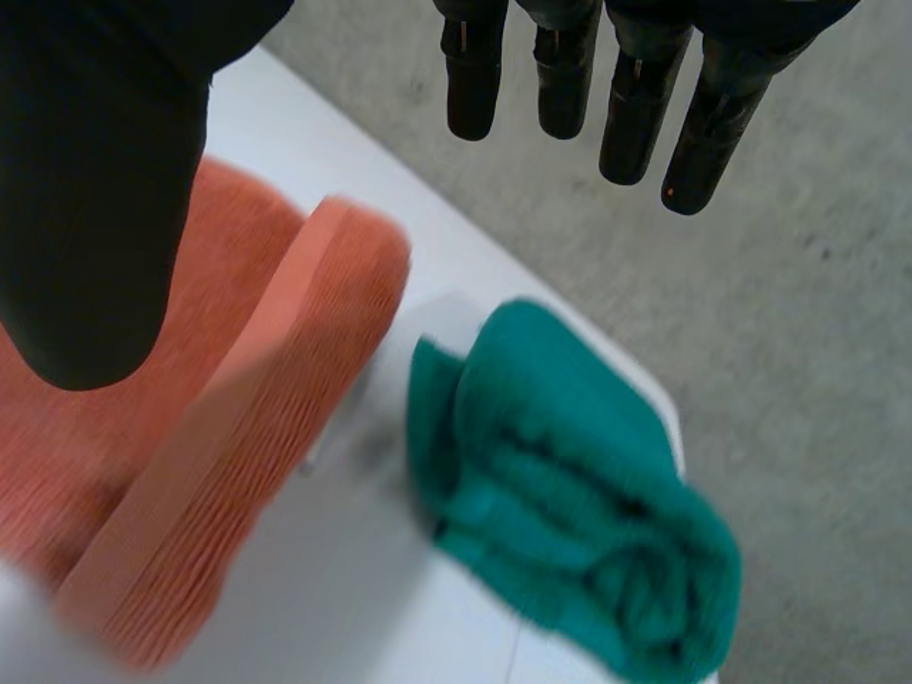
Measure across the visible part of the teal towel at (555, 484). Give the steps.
Real size ≈ 21.6 cm
Endpoints: (414, 355), (729, 643)
Size in pixels = sqrt((729 - 414)^2 + (643 - 355)^2) = 427 px
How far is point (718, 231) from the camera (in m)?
0.57
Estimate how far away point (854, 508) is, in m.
0.63
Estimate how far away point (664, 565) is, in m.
0.24
